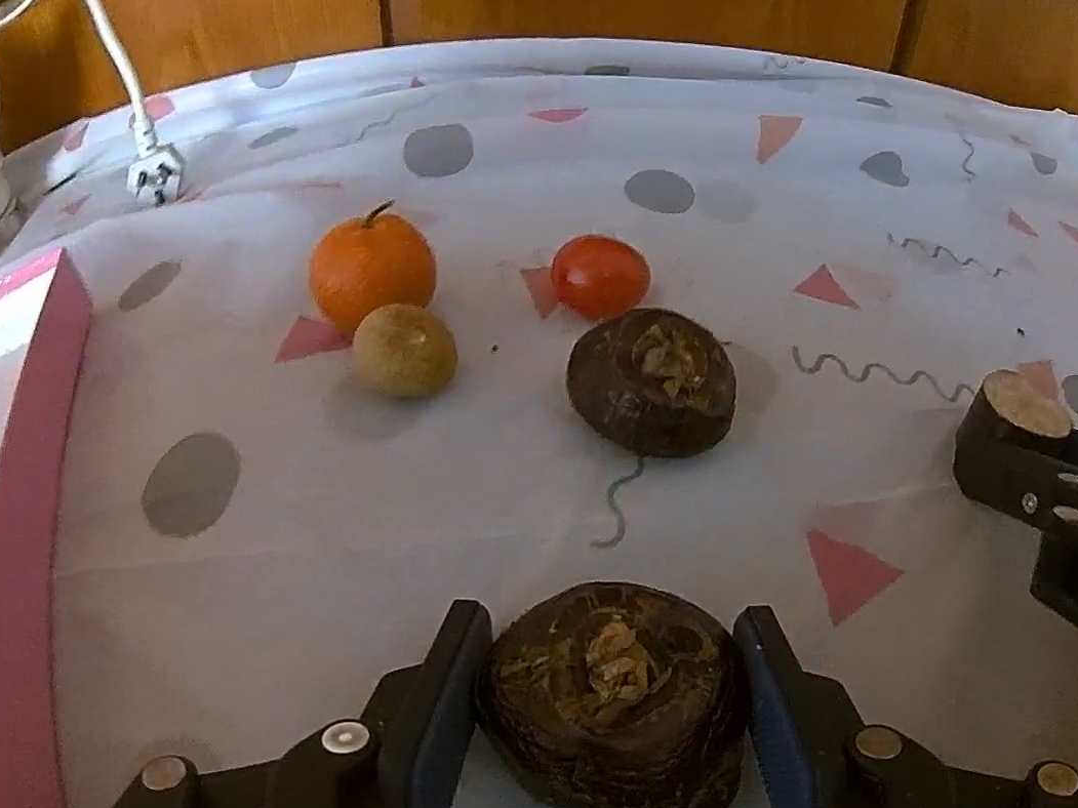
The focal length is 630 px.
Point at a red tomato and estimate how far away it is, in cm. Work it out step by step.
Pixel: (598, 276)
Endpoints: (552, 291), (645, 259)
Size in pixels = sqrt((645 - 552)**2 + (291 - 259)**2) = 98 px
Physical size ~ 3.0 cm
Distance = focal length * physical size / size in pixels = 630 * 3.0 / 98 = 19.3 cm
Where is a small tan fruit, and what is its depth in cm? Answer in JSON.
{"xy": [403, 352], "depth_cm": 15.1}
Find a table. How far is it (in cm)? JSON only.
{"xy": [922, 227], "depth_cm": 26.3}
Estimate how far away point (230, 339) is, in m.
0.171
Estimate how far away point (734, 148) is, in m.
0.269
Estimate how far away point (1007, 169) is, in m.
0.297
